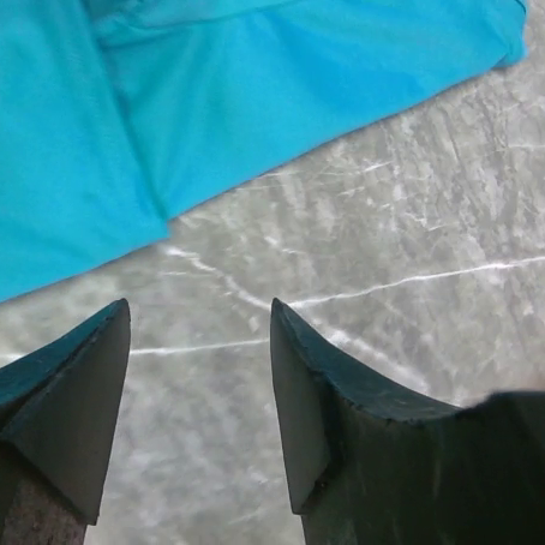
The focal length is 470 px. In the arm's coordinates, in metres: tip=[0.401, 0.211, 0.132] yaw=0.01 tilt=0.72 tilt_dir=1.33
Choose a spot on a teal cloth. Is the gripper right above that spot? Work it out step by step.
Teal cloth: at (22, 119)
Where the gripper would land: (162, 251)
Gap right in the picture ≈ -0.066 m
Gap up in the picture ≈ 0.068 m
Picture right, in the arm's axes = (cos(yaw), sin(yaw)) = (cos(0.01), sin(0.01)) = (1.000, 0.010)
Picture up, in the arm's axes = (-sin(yaw), cos(yaw)) = (-0.010, 1.000)
Move = gap right × picture right + gap up × picture up = -0.066 × (1.000, 0.010) + 0.068 × (-0.010, 1.000) = (-0.067, 0.067) m
Goal = tip + move = (0.401, 0.211) + (-0.067, 0.067) = (0.334, 0.278) m
Distance to move = √((-0.067)² + 0.067²) = 0.095 m
Lined up (within 0.02 m)? 0.095 ≥ 0.02, so no
